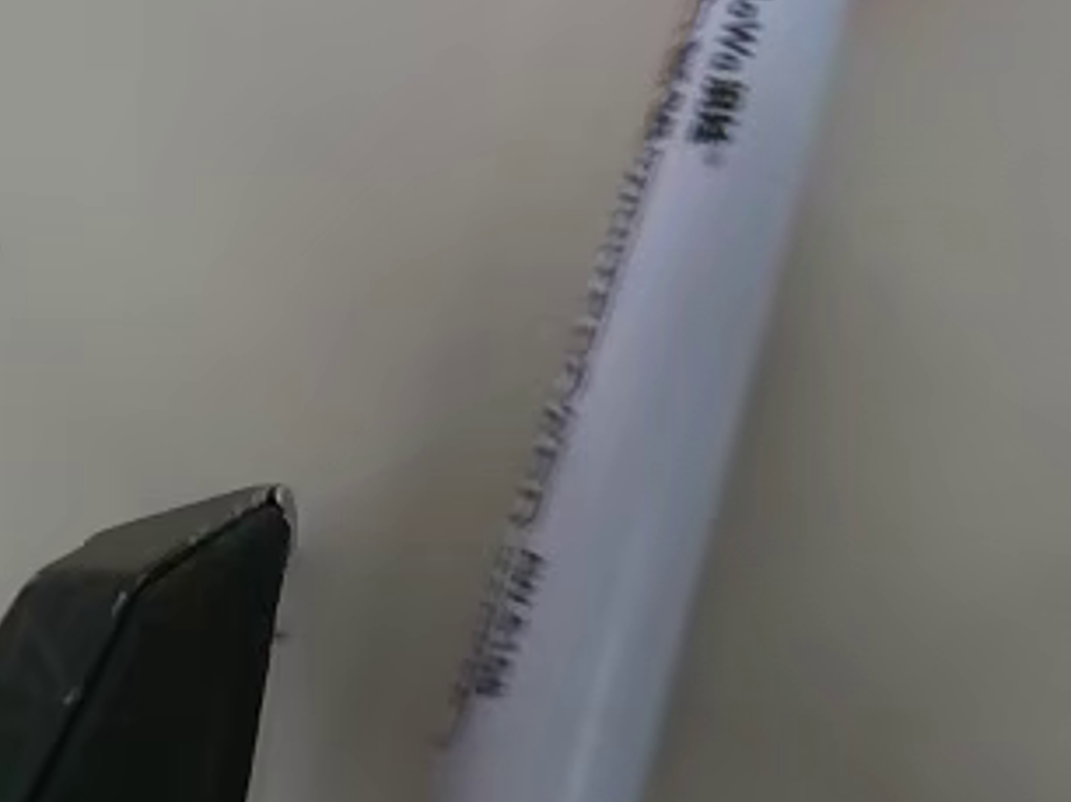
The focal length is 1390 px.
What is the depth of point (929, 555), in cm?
10.2
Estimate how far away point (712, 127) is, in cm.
10.5
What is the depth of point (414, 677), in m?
0.10
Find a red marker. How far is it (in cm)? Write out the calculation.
Position in the image: (666, 376)
Opposite edges: (573, 356), (744, 408)
Size in pixels = √((744 - 573)² + (408 - 356)²) = 179 px
Actual size ≈ 1.3 cm
Distance from the camera = focal length × actual size / size in pixels = 1390 × 1.3 / 179 = 10.1 cm
